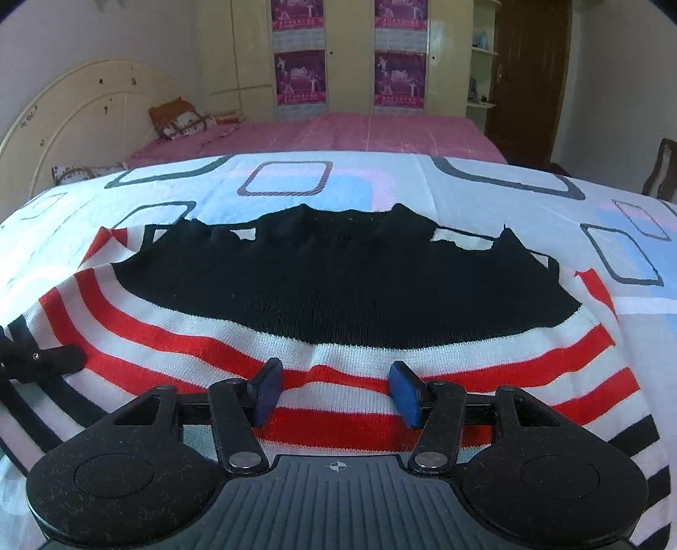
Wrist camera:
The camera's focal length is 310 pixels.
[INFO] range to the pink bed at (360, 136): 49.4 inches
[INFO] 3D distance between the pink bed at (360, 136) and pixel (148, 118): 49.0 inches
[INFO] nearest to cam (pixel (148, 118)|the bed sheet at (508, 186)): the bed sheet at (508, 186)
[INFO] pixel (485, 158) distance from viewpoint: 42.3 inches
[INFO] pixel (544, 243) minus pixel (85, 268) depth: 1.8 inches
